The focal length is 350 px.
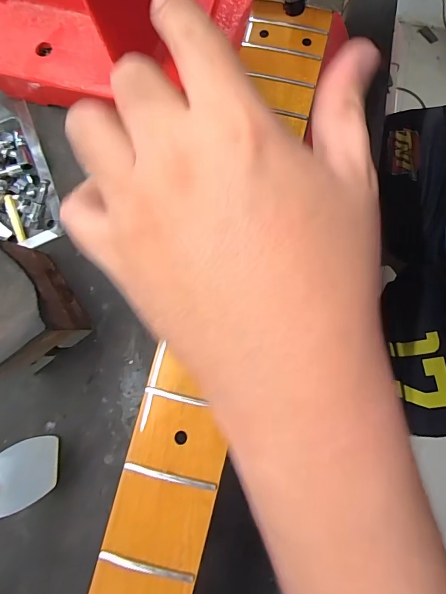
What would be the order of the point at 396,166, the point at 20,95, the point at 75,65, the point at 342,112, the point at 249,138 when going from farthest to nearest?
1. the point at 396,166
2. the point at 20,95
3. the point at 75,65
4. the point at 342,112
5. the point at 249,138

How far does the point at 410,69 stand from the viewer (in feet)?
3.27

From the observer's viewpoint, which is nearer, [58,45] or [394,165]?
[58,45]

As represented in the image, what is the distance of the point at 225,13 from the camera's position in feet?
0.80

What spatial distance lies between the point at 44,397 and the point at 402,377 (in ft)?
1.17

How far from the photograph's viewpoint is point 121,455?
270mm

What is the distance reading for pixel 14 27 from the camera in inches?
10.47

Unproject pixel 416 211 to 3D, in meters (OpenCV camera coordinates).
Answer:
(0.252, -0.114, 0.398)

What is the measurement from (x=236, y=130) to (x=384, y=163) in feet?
1.26

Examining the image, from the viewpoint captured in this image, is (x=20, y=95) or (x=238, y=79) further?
(x=20, y=95)

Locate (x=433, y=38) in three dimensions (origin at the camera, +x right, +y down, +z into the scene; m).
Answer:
(0.765, -0.950, 0.983)

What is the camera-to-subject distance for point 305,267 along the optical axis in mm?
110

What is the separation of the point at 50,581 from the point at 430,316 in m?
0.40

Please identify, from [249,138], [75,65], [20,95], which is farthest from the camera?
[20,95]

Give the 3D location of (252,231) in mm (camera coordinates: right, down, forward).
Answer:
(11, -23, 108)

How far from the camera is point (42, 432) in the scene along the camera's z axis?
28.1 cm

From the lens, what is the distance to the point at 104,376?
0.28m

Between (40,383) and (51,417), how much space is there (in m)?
0.02

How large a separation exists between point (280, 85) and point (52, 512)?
30.2 cm

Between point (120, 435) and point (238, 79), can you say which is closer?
point (238, 79)

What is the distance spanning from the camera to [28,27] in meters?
0.26

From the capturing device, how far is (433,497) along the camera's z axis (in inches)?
39.63

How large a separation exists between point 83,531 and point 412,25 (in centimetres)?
157.9
